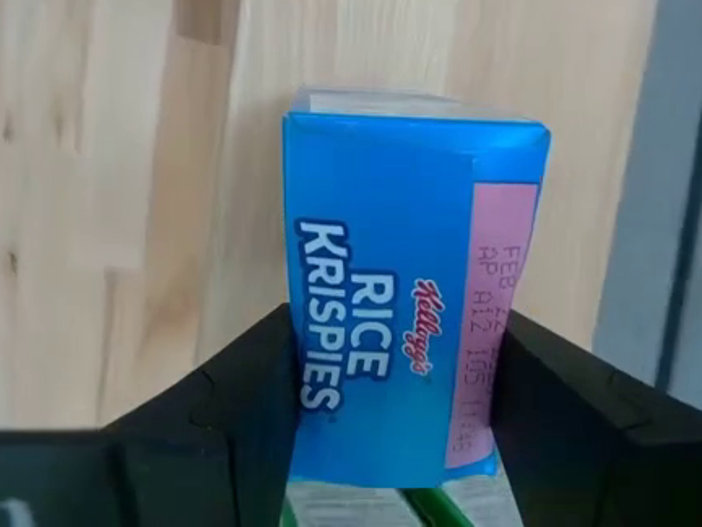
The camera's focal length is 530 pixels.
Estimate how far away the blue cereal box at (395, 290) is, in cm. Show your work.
Physical size: about 3.9 cm
Opposite edges: (288, 286), (512, 295)
Size in the image = sqrt((512 - 288)^2 + (295 - 286)^2) = 224 px
Distance from the camera = focal length * physical size / size in the image = 530 * 3.9 / 224 = 9.2 cm
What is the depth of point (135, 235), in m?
0.331
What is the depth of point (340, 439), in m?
0.096
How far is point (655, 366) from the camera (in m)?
1.654
